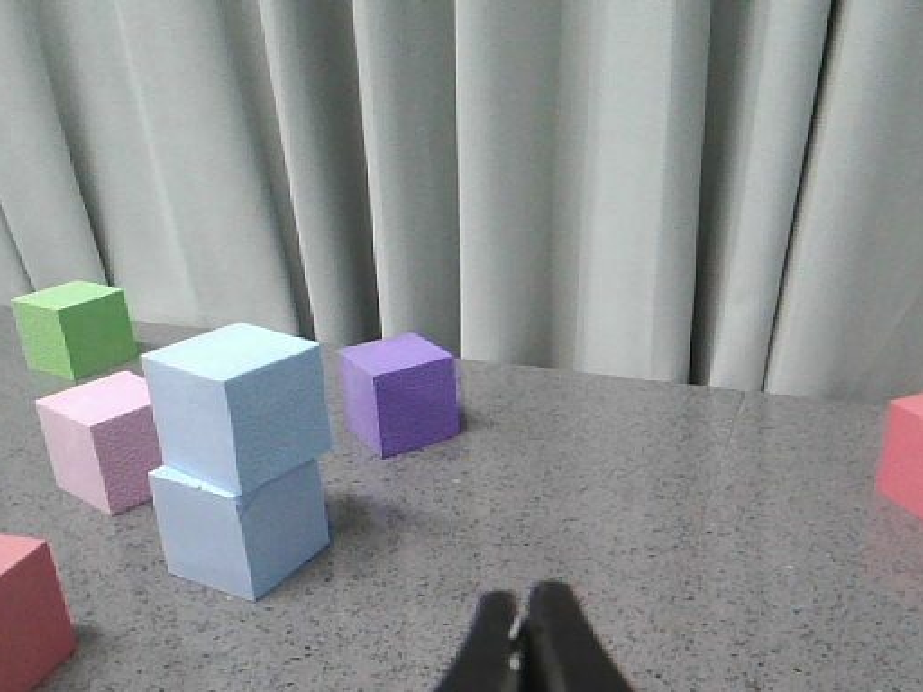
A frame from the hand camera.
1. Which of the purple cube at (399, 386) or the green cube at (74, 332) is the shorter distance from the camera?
the purple cube
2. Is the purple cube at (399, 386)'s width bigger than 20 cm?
no
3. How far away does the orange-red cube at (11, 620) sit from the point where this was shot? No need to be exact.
roughly 38 cm
